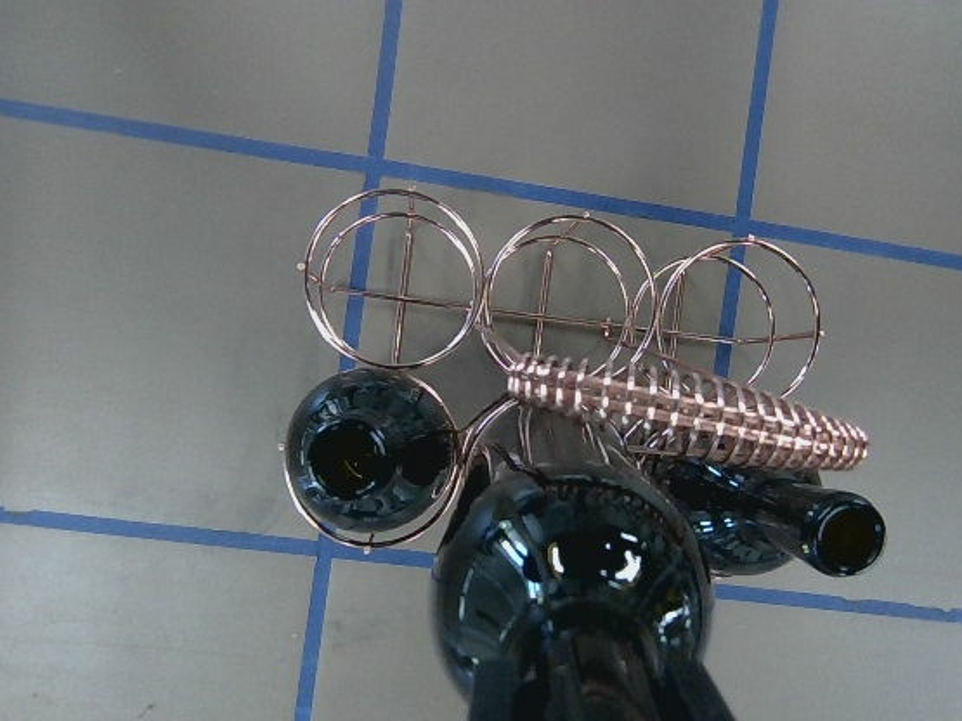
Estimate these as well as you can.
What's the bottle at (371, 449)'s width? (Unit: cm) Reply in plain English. The estimated width of the bottle at (371, 449) is 7 centimeters.
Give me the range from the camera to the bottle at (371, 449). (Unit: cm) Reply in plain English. As far as I can tell, the bottle at (371, 449) is 25 centimeters from the camera.
